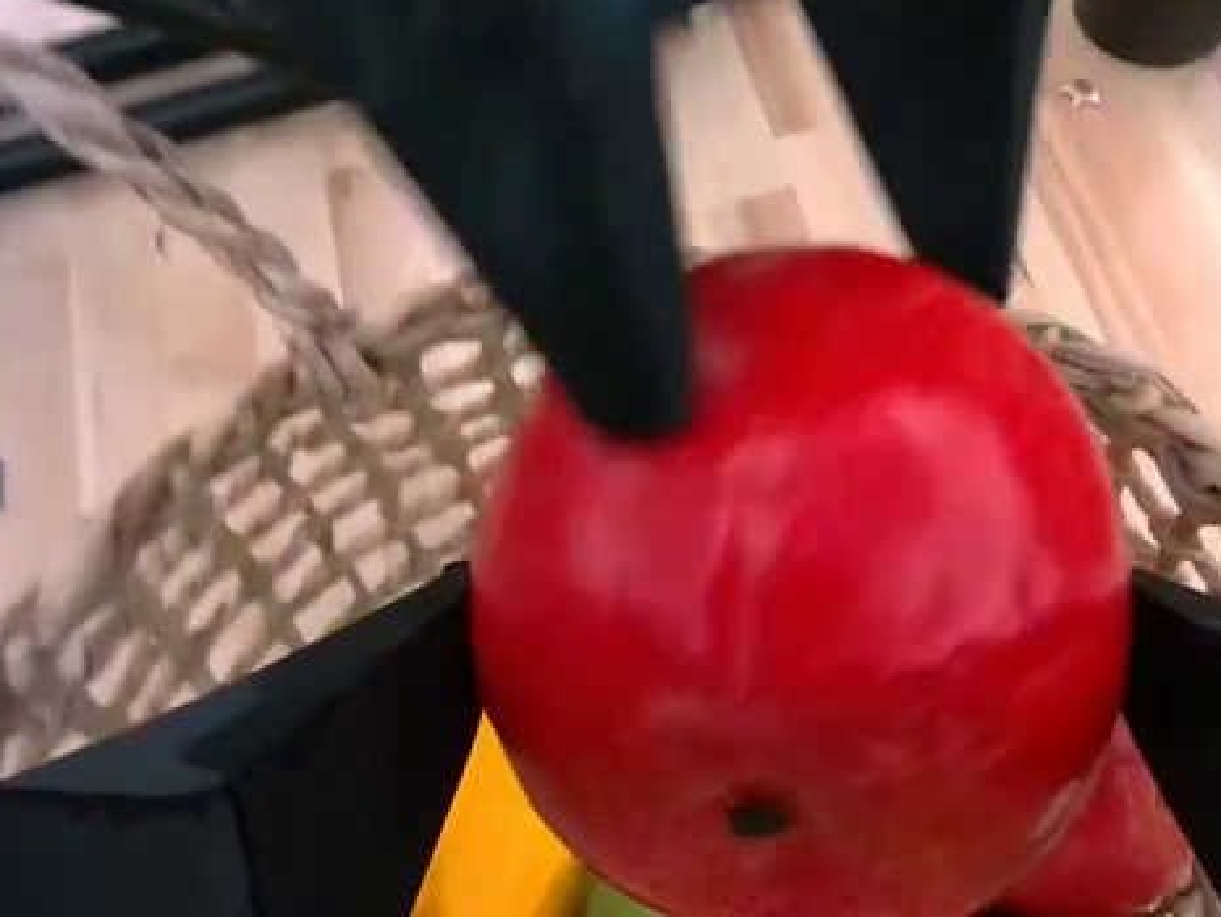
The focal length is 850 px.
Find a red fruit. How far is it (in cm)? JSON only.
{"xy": [800, 598], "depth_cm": 7.8}
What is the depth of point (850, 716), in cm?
7.9
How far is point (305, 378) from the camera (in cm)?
18.9
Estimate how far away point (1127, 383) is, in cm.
18.5
